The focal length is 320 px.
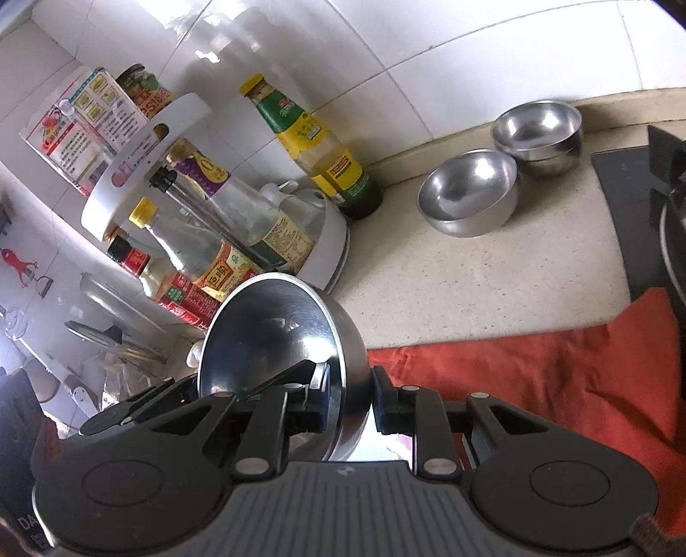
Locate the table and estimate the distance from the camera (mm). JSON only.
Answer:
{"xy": [472, 296], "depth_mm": 289}

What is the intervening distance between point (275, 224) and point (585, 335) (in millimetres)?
340

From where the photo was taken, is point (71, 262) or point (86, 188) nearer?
point (86, 188)

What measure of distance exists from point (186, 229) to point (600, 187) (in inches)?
18.00

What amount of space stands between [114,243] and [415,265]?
0.380 m

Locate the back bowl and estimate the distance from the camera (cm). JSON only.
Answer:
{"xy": [538, 135], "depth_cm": 29.3}

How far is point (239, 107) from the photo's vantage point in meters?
0.448

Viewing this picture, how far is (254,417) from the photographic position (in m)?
0.075

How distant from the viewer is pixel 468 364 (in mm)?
248

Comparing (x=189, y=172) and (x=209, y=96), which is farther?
(x=209, y=96)

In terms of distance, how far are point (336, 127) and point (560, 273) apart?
377mm

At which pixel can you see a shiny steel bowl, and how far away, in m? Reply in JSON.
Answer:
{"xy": [275, 343], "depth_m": 0.188}

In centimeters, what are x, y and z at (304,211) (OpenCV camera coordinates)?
(-6.3, -13.2, 47.4)

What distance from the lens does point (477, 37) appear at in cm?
25.5

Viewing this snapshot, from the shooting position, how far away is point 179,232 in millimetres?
321

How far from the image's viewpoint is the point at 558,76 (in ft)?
0.819

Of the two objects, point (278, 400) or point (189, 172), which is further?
point (189, 172)

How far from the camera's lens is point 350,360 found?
0.119 metres

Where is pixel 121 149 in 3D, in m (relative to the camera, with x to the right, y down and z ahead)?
(-0.248, -0.164, 0.261)

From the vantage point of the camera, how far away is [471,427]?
0.261 ft
